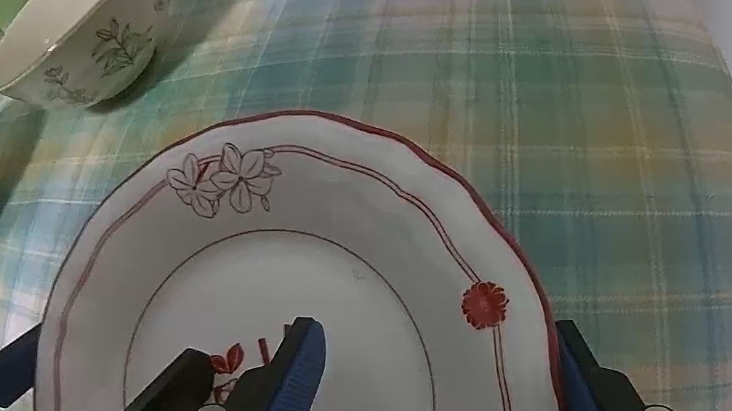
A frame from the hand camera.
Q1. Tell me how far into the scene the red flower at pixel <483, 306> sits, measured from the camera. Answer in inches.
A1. 4.3

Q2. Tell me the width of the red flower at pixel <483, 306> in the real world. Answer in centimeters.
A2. 1.2

